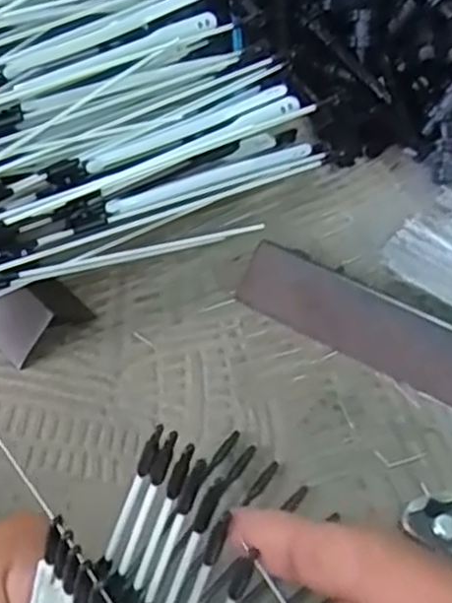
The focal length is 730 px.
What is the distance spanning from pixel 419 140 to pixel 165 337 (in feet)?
0.706

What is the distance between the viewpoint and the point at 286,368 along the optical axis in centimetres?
38.2

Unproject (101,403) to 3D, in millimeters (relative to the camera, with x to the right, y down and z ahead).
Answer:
(-61, 49, 359)

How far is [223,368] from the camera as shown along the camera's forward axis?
0.378 m

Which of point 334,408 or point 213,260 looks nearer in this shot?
point 334,408

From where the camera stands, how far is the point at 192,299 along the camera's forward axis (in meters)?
0.405

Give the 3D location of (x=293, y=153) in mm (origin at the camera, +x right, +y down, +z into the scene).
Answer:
(42, -91, 446)

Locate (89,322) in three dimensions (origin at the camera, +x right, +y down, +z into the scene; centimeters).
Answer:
(-7.3, 1.1, 38.8)

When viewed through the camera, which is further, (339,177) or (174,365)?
(339,177)

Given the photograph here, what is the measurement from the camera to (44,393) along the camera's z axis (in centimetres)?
36.1

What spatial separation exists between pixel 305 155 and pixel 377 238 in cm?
6.8

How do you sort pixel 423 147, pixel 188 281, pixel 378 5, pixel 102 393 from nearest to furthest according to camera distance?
1. pixel 102 393
2. pixel 188 281
3. pixel 423 147
4. pixel 378 5

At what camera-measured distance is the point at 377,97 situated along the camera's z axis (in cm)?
49.5

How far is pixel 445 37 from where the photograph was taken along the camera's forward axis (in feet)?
1.582

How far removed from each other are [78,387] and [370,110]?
277 millimetres

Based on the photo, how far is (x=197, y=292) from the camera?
40.9 centimetres

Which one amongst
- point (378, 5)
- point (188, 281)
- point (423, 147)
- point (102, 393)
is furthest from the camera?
point (378, 5)

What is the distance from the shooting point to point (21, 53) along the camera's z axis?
14.45 inches

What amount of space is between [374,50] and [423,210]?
13.9cm

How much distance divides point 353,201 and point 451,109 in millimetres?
88

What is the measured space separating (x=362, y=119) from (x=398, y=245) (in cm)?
10.9

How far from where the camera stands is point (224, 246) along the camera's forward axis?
43.1 centimetres

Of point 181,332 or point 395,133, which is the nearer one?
point 181,332
